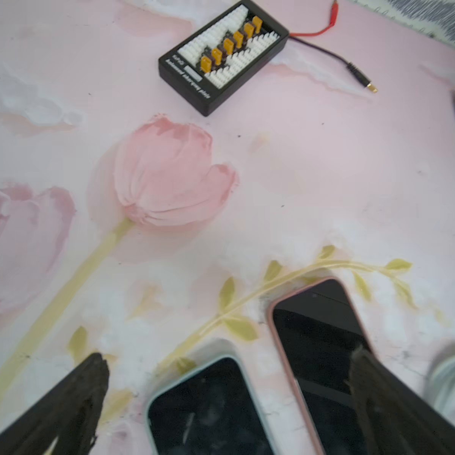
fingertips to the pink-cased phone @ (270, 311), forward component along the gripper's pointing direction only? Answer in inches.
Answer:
3.8 in.
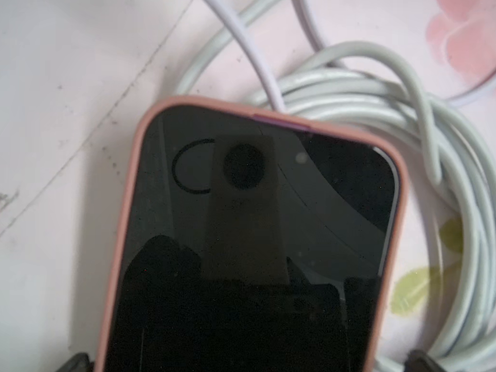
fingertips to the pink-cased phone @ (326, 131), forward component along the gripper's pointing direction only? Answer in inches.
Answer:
0.8 in.
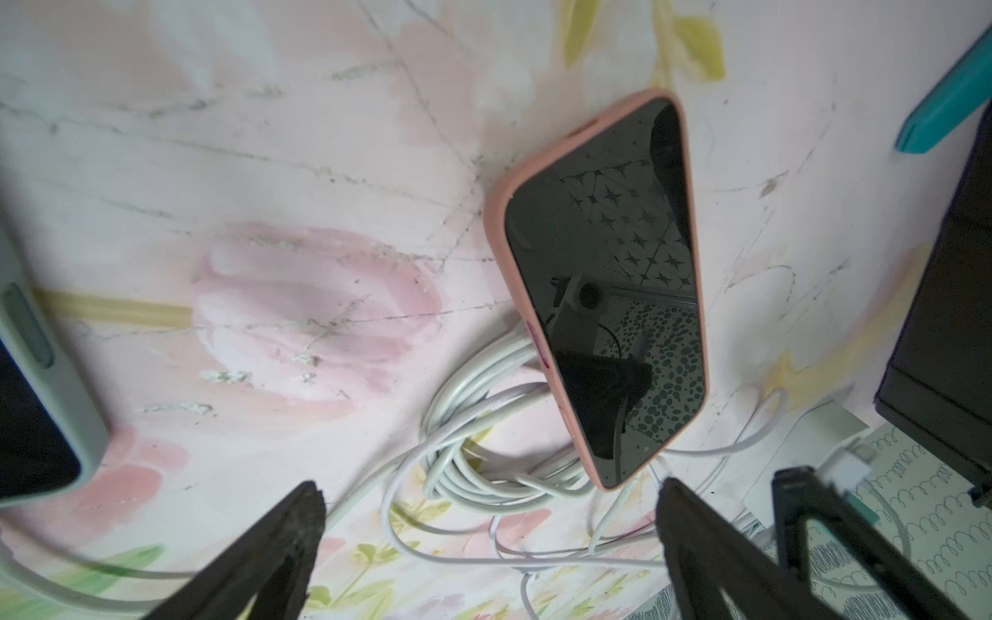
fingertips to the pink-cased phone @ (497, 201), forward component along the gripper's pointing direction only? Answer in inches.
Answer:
1.3 in.
